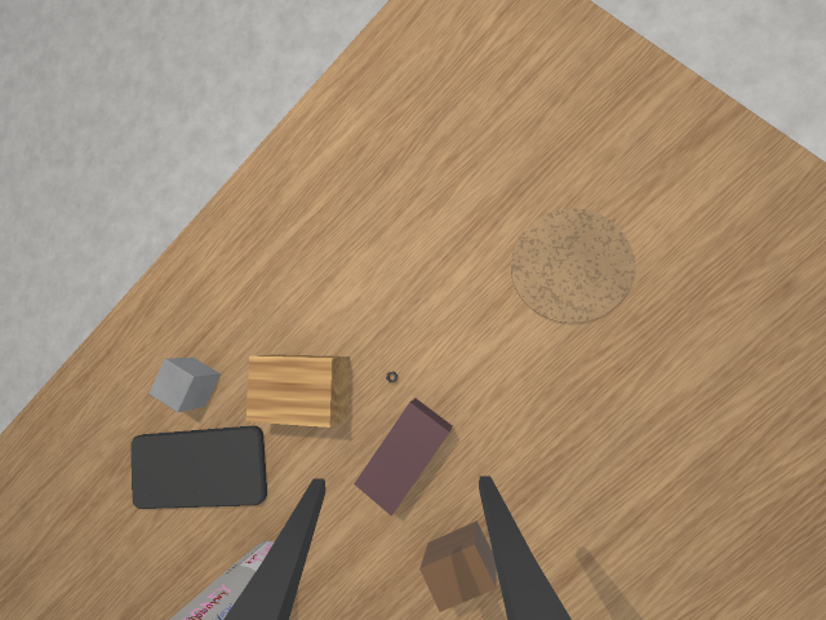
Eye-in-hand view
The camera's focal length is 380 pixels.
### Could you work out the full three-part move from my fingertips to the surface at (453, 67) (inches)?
1.8 inches to the right, 9.5 inches up, 11.3 inches forward

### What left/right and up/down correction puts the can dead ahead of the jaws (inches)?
5.6 inches to the left, 6.9 inches down

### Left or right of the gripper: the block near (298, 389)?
Left

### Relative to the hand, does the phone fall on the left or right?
Left

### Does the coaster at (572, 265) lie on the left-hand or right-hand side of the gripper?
Right

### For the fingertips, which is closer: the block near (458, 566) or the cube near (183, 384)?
The block

